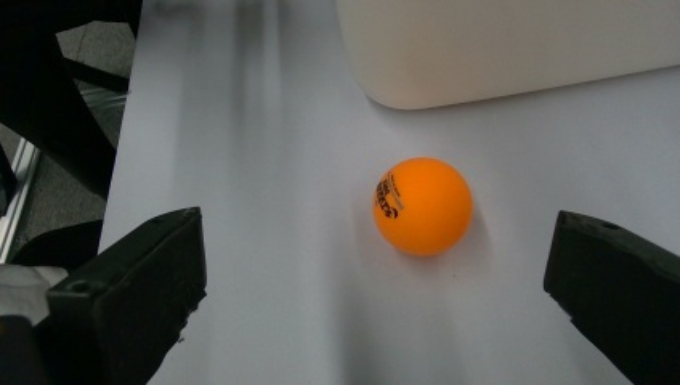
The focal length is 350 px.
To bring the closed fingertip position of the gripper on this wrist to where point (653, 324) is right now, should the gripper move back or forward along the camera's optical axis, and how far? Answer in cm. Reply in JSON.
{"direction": "back", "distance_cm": 4.9}

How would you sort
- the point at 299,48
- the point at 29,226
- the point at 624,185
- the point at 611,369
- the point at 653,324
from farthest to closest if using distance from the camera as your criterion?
the point at 29,226 > the point at 299,48 > the point at 624,185 > the point at 611,369 > the point at 653,324

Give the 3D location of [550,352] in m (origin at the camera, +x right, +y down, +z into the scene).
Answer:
(0.083, 0.063, 0.136)

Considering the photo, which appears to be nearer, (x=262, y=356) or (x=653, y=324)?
(x=653, y=324)

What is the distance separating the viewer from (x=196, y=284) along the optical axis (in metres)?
0.07

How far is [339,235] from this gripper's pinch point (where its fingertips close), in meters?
0.06

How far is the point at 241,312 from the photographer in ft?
0.52

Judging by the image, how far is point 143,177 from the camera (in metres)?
0.20

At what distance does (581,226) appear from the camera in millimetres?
76

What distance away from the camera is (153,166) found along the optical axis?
19.8 cm

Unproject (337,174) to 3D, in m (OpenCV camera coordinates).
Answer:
(-0.001, -0.010, 0.183)

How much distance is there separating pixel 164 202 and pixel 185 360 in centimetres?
8.1

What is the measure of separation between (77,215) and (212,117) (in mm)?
1077

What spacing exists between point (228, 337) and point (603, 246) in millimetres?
142

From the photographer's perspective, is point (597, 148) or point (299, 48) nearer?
point (597, 148)

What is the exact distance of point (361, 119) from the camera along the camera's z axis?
0.644 ft

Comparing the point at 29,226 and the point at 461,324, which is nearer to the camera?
the point at 461,324

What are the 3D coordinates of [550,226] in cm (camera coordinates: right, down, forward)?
(9.7, 1.6, 15.8)

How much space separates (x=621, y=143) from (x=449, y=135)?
0.08 m

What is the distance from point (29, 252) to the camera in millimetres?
409

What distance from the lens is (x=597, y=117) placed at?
0.590 feet

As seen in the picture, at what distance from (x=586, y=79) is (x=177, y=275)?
19.8 cm

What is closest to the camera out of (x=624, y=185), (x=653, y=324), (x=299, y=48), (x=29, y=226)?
(x=653, y=324)

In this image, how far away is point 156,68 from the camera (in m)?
0.23

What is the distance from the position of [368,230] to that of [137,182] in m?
0.13

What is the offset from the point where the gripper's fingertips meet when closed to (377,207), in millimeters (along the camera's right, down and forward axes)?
(7, 0, 28)

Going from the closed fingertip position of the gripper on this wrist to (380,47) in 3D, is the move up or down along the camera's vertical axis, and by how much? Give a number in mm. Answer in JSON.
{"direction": "up", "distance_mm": 68}
